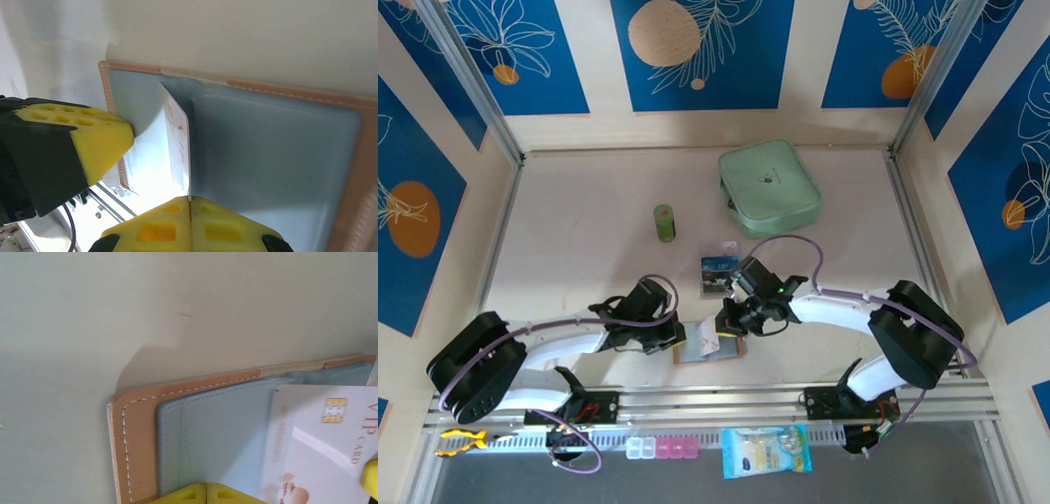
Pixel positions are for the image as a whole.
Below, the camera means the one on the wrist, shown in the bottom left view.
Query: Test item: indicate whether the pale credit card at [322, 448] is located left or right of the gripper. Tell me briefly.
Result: For the pale credit card at [322, 448], it's right.
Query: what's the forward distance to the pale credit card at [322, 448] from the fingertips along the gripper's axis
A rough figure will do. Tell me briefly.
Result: The pale credit card at [322, 448]: 1 inch.
